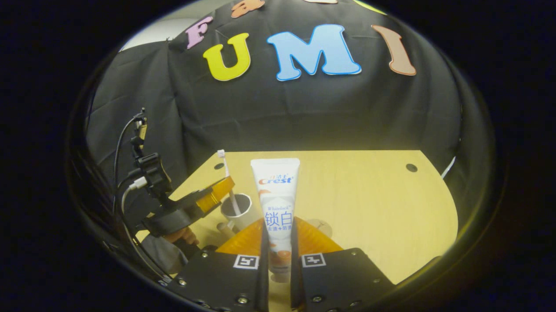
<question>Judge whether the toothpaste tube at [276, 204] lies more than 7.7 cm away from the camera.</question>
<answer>yes</answer>
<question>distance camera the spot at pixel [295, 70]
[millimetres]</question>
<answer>436 mm</answer>
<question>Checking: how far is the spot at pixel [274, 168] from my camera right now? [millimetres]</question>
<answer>109 mm</answer>
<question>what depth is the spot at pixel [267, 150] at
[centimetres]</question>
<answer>67.7 cm</answer>
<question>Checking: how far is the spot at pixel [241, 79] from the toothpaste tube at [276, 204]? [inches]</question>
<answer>23.7 in</answer>
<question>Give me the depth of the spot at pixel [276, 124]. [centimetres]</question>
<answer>58.9 cm</answer>
